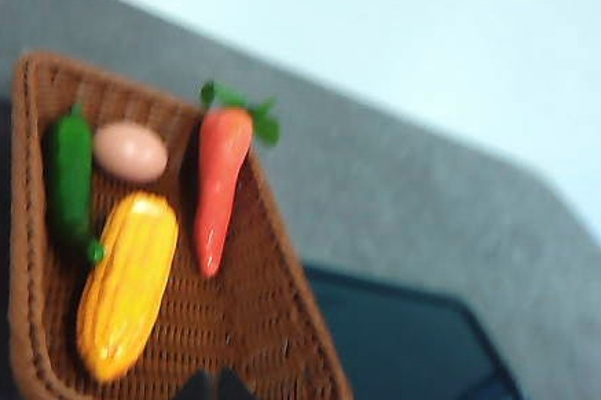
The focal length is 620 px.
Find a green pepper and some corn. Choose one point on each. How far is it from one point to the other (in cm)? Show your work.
Green pepper: at (70, 139), depth ~ 43.7 cm
Corn: at (125, 286), depth ~ 34.8 cm
Difference across the image ~ 10.8 cm
Depth difference = 43.7 - 34.8 = 8.9 cm
Straight-line distance = sqrt(difference across the image**2 + depth difference**2) = sqrt(10.8**2 + 8.9**2) = 14.0 cm
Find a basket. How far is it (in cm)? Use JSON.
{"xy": [250, 320], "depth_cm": 42.6}
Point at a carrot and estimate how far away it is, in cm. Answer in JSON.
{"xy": [228, 125], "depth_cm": 48.7}
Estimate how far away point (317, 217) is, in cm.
63.2
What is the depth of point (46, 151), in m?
0.436
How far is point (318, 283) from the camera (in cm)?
54.5
